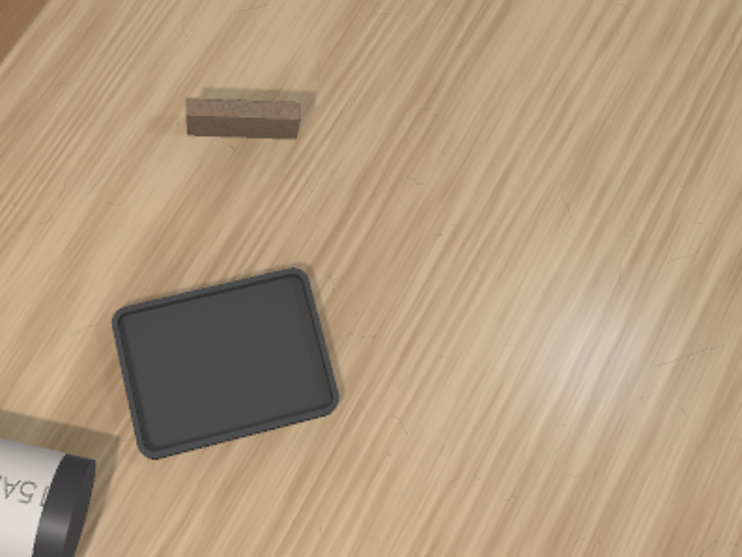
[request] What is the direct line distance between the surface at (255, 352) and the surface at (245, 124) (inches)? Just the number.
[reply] 5.5
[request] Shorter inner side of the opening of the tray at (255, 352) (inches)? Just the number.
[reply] 3.3
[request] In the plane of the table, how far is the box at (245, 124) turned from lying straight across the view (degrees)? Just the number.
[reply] 0
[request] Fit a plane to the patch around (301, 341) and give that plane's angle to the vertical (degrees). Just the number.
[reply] 90
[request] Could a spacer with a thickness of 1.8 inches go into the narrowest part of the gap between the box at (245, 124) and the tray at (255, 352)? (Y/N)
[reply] Y
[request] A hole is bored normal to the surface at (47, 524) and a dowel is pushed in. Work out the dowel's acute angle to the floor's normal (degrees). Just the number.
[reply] 9
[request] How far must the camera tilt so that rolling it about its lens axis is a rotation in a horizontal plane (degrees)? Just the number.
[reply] 15
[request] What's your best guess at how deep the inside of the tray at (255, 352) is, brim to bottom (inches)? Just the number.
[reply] 0.4
